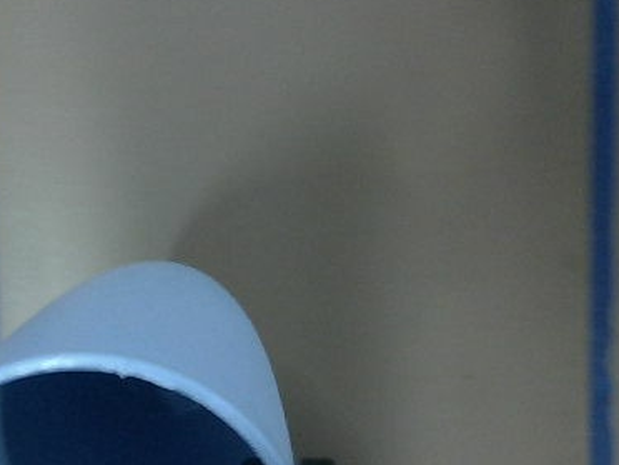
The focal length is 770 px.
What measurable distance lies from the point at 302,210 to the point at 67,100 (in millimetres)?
101

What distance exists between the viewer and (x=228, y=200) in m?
0.301

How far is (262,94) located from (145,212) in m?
0.065

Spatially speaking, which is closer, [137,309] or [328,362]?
[137,309]

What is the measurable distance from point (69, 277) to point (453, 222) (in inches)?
6.00

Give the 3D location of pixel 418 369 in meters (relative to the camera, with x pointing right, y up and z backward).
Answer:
(0.043, -0.054, -0.312)

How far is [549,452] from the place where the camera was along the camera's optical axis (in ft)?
1.043

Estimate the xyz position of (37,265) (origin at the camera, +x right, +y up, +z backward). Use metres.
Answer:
(-0.108, -0.013, -0.297)

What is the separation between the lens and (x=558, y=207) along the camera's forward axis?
31.0 centimetres

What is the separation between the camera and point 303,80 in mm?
299

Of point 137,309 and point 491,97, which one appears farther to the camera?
point 491,97

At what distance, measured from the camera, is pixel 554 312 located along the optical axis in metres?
0.314

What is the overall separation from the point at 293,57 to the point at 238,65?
0.070ft

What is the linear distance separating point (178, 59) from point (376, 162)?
87mm

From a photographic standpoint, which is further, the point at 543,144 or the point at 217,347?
the point at 543,144

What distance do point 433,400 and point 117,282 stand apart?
16.2 cm

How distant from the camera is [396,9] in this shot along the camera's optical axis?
300 mm

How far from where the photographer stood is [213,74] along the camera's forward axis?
297 mm

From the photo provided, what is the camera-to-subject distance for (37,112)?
0.292m

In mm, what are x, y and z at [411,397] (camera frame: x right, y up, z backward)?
(40, -65, -312)

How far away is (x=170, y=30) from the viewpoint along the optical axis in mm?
294
